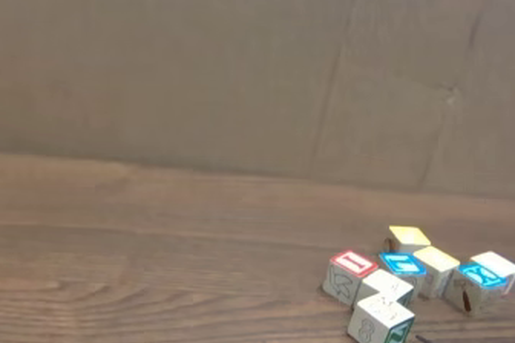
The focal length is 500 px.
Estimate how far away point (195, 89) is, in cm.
58.4
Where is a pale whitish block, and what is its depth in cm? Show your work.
Position in the image: (382, 320)
Endpoints: (354, 307), (404, 340)
Size in pixels = √((404 - 354)² + (340 - 307)²) = 60 px
Actual size ≈ 4.3 cm
Depth = focal length × actual size / size in pixels = 500 × 4.3 / 60 = 35.8 cm
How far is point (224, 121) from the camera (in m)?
0.601
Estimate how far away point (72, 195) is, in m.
0.531
